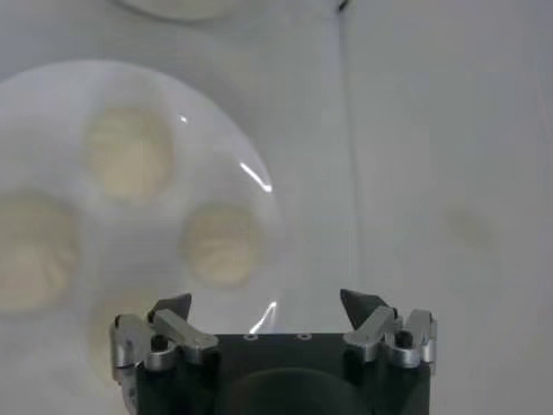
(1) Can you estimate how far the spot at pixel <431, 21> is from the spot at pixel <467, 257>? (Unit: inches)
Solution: About 12.1 inches.
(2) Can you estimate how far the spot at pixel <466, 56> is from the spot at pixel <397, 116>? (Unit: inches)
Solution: About 4.1 inches.
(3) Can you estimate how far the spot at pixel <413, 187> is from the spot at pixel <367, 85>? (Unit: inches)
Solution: About 6.9 inches.
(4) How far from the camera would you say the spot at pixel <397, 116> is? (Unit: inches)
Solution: I'd say 20.6 inches.
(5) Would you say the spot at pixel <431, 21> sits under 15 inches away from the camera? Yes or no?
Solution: No.
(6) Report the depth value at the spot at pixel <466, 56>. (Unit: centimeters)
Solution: 46.5 centimeters from the camera.
